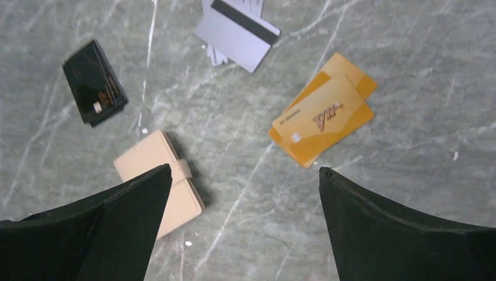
The gripper backs away from the black card at [100, 98] by moving to the right.
When the tan card holder at [152, 153] and the orange card at [333, 111] are compared, the object closer to the robot's fingertips is the orange card.
The answer for where the tan card holder at [152, 153] is vertically in the image relative to the black card at [100, 98] is down.
